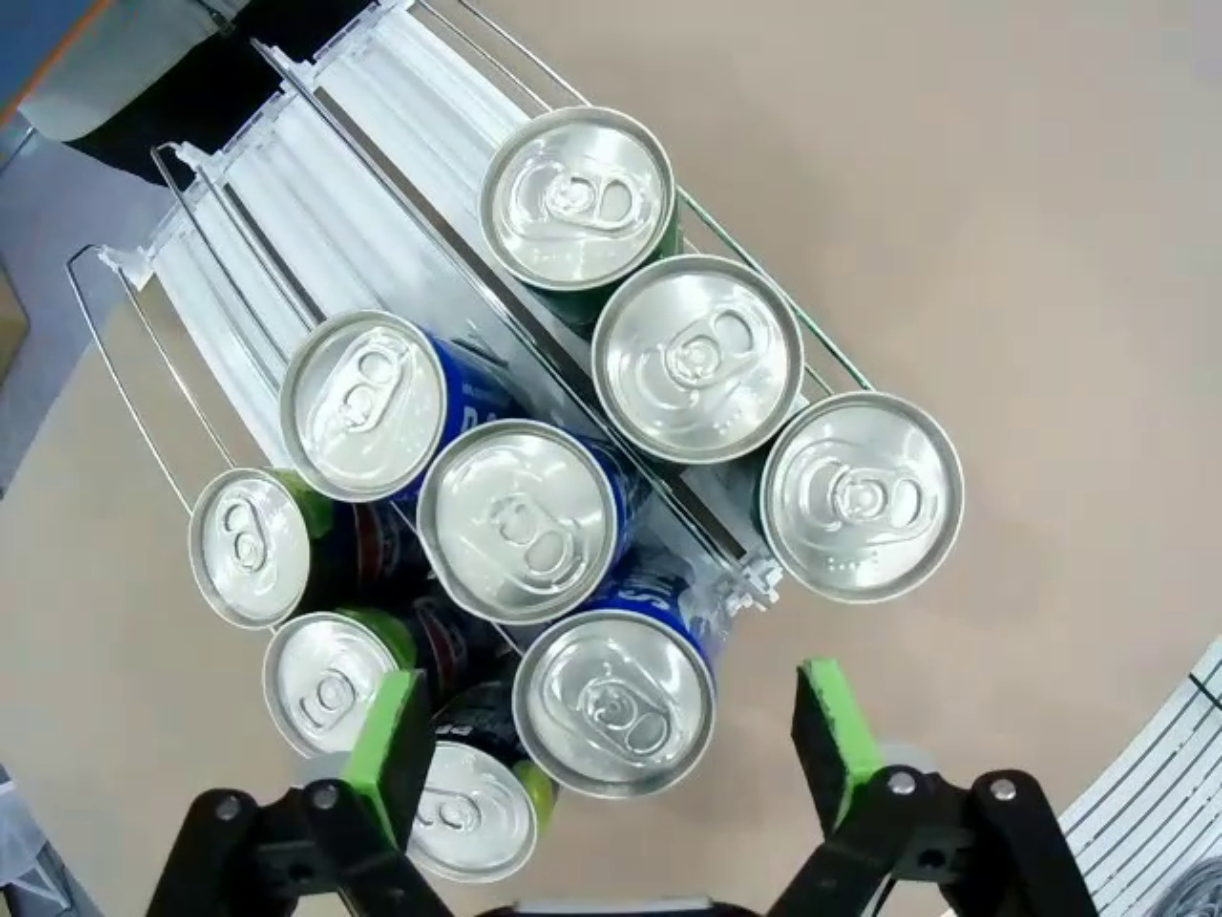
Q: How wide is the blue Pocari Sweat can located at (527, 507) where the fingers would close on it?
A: Roughly 53 millimetres.
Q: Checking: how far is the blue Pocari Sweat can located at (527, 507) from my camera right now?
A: The camera is 169 millimetres from the blue Pocari Sweat can located at (527, 507).
